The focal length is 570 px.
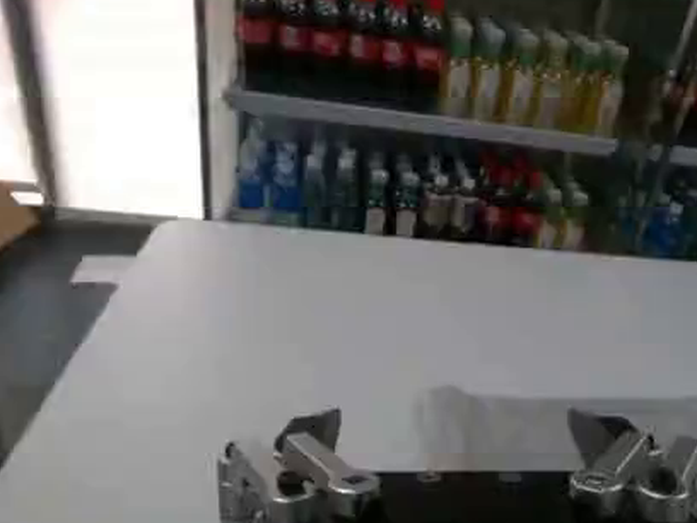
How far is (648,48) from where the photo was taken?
1.172 meters

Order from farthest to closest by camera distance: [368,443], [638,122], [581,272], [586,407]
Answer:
1. [638,122]
2. [581,272]
3. [586,407]
4. [368,443]

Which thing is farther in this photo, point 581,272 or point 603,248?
point 603,248

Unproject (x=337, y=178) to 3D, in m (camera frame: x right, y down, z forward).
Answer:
(-0.020, -0.187, 1.303)

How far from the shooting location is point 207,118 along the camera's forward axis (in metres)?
1.160

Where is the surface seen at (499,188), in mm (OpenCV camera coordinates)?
(361, -172, 1312)

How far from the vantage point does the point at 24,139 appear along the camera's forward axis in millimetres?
1915

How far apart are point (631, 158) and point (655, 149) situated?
57mm

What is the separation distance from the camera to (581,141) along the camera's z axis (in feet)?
4.074

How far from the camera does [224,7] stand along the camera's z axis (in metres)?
1.184

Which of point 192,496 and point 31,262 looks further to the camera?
point 31,262

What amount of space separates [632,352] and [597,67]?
3.275ft

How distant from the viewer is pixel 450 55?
1207 millimetres

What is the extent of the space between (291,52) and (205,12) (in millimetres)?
184

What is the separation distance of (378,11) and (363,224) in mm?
467

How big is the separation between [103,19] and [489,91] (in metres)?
1.180

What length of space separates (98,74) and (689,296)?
70.80 inches

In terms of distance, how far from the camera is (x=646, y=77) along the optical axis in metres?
1.178

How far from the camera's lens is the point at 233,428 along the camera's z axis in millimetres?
326

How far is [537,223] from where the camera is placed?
1.350 m

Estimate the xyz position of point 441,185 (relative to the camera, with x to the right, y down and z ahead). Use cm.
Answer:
(22.1, -17.8, 131.3)

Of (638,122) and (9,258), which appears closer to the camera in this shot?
(638,122)

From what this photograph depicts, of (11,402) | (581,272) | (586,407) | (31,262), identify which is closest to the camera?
(586,407)
